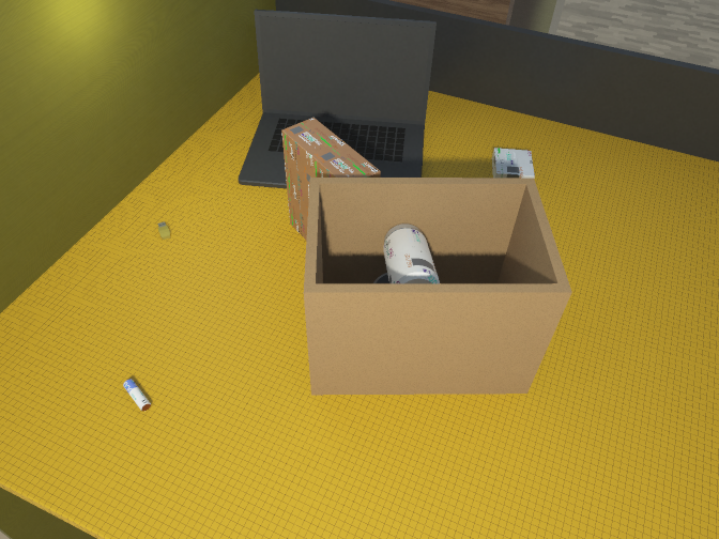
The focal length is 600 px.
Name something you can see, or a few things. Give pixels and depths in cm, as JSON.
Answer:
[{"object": "box", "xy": [511, 164], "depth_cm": 113.6}, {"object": "laptop", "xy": [341, 88], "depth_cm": 120.6}, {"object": "battery", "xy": [137, 395], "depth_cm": 80.4}, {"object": "jar", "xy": [409, 256], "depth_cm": 75.9}]

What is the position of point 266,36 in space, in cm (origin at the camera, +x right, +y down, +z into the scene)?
(-17.8, -44.8, 115.2)

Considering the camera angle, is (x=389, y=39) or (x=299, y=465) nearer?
(x=299, y=465)

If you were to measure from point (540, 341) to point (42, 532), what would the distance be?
1043 mm

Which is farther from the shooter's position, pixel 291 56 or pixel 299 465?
pixel 291 56

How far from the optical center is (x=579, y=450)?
778 mm

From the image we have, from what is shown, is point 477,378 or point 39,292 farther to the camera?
point 39,292

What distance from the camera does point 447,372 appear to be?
78.9cm

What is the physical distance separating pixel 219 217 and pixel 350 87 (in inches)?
15.17

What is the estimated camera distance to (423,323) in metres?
0.708

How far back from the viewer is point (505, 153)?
115.8 cm

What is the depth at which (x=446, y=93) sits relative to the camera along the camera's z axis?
134.1 centimetres

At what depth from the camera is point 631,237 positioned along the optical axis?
3.432ft

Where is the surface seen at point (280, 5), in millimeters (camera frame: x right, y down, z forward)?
(-178, -599, 1360)

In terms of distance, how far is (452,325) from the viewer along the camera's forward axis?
2.338ft

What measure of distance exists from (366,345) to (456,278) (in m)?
0.254

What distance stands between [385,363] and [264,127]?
2.143 feet

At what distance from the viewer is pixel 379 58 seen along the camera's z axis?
1157 millimetres
